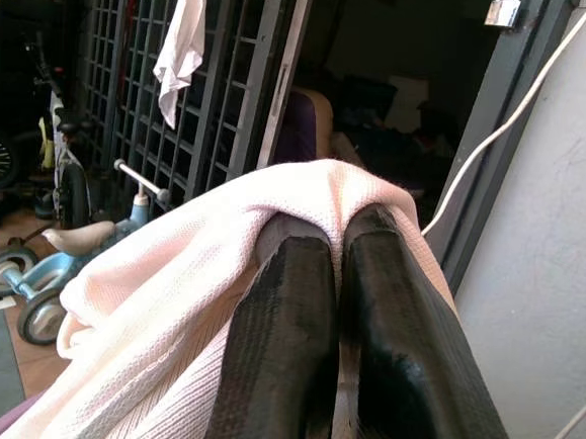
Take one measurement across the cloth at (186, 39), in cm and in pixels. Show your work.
True span ≈ 11.2 cm
Opposite edges: (166, 37), (203, 42)
Apparent span = √((203 − 166)² + (42 − 37)²) = 37 px
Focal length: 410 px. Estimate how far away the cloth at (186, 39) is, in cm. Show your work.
Depth = focal length × true span ÷ apparent span = 410 × 11.2 ÷ 37 = 124.1 cm
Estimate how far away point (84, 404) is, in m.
0.089
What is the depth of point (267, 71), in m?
1.183
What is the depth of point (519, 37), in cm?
65.6
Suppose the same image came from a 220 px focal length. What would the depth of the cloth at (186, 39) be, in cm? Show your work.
Depth = focal length × true span ÷ apparent span = 220 × 11.2 ÷ 37 = 66.6 cm
